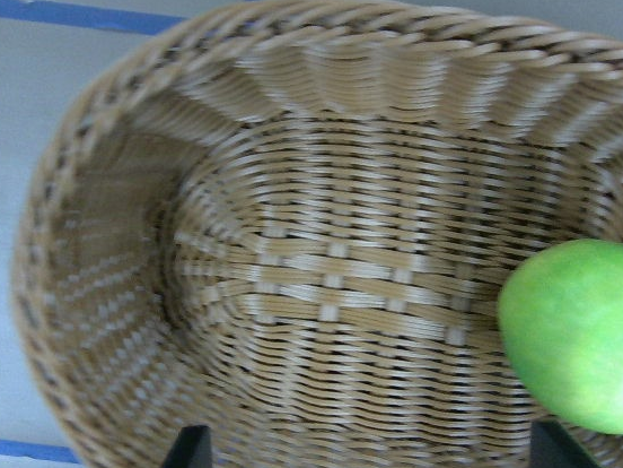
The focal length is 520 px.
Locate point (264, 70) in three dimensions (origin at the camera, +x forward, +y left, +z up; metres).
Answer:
(0.204, 0.018, 0.063)

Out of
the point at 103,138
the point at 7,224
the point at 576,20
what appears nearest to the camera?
the point at 103,138

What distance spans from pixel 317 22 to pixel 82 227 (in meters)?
0.122

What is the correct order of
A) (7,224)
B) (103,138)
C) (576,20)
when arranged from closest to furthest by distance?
(103,138)
(576,20)
(7,224)

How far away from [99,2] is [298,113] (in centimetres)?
11.4

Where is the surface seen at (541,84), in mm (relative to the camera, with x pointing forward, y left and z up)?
(203, -90, 58)

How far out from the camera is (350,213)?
255 millimetres

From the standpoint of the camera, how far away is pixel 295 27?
0.185 m

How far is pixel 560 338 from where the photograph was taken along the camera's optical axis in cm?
21.0

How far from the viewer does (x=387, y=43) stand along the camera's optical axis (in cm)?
18.4

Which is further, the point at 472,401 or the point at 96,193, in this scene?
the point at 472,401

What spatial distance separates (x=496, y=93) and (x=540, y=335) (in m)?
0.102

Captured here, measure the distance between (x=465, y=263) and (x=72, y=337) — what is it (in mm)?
179

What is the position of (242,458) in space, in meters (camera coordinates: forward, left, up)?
(0.251, 0.033, -0.108)

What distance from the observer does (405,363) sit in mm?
265

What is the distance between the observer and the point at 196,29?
0.185 meters

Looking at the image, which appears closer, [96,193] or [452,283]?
[96,193]

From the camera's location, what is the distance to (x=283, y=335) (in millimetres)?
265

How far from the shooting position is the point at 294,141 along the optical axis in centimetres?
24.8

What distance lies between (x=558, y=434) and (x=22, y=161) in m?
0.271

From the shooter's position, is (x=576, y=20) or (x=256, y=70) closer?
(x=256, y=70)

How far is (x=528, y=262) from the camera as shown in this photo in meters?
0.231

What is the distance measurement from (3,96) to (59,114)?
29 millimetres
